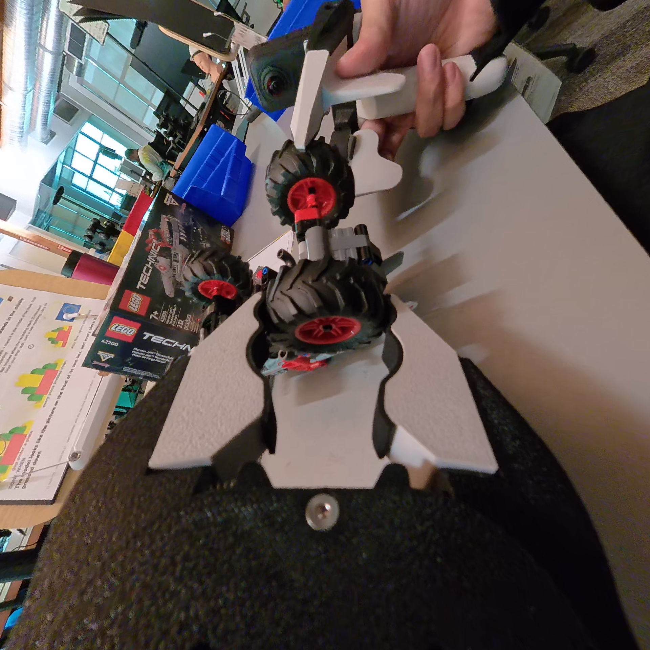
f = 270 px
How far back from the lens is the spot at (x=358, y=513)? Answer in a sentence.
In this image, the depth of the spot at (x=358, y=513) is roughly 5.0 cm.
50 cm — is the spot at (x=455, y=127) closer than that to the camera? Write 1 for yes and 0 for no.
1
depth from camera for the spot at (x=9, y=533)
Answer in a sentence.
Looking through the camera, the spot at (x=9, y=533) is about 143.6 cm away.
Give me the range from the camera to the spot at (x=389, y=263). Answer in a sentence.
The z-distance from the camera to the spot at (x=389, y=263) is 17.7 cm.
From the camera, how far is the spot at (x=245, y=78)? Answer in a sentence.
Seen from the camera, the spot at (x=245, y=78) lies at a depth of 103.0 cm.
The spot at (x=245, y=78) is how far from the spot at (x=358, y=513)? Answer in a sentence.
Measured in 3D, the distance from the spot at (x=358, y=513) to the spot at (x=245, y=78) is 140.8 cm.
